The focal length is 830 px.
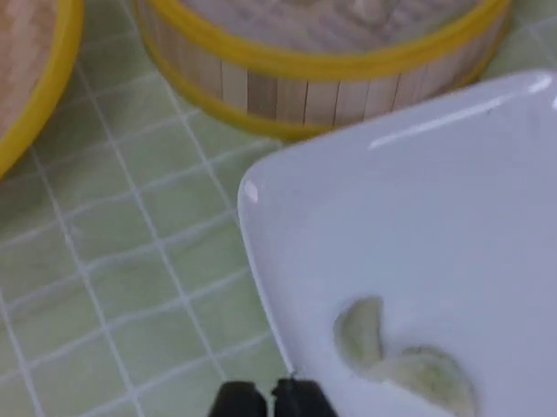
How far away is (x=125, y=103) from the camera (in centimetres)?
54.0

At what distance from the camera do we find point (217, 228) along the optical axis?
0.494 m

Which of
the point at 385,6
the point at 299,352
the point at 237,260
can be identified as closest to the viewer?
the point at 299,352

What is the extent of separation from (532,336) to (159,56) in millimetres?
286

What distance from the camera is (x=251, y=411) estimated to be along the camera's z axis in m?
0.102

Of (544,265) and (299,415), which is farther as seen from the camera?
(544,265)

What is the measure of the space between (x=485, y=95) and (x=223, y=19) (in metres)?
0.169

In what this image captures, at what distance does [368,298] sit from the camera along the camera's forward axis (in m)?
0.466

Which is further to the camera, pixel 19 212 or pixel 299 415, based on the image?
pixel 19 212

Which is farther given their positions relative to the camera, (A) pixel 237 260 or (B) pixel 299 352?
(A) pixel 237 260

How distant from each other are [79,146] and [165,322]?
0.136 m

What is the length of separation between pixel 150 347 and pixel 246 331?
5.4cm

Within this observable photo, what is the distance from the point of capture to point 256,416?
3.96 inches

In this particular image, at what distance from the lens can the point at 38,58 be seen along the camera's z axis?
1.543 feet

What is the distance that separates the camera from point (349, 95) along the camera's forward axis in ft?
1.604

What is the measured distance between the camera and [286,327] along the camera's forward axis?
0.446 metres

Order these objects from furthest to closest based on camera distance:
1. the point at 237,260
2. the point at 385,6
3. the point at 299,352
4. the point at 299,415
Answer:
the point at 385,6
the point at 237,260
the point at 299,352
the point at 299,415

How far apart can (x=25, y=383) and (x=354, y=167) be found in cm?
22.9

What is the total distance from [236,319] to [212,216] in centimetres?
7.0

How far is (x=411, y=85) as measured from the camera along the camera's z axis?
0.499m

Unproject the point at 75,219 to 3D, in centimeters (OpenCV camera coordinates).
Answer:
(-12.2, 0.7, 49.3)

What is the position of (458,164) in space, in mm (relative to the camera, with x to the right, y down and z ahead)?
(110, -27, 512)

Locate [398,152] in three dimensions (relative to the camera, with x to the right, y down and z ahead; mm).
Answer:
(73, -35, 513)
